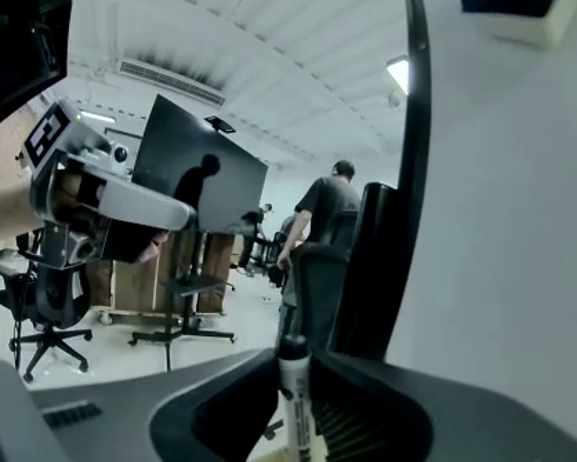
> I want to know how far pixel (222,69) is from the camera.
a: 4.12 m b: 2.26 m c: 1.24 m d: 7.54 m
b
> What's the distance from my viewpoint to pixel (347,79)?
a: 2.11 m b: 4.07 m c: 1.09 m
a
> Is distance camera to pixel (338,108) smaller than 3.4 m?
a: Yes b: No
a
> Can you tell me which is farther away, pixel (202,135) or pixel (175,226)?
a: pixel (175,226) b: pixel (202,135)
b
> Pixel (407,152) is how far from the camera?
a: 0.58 m b: 0.26 m c: 0.12 m
c
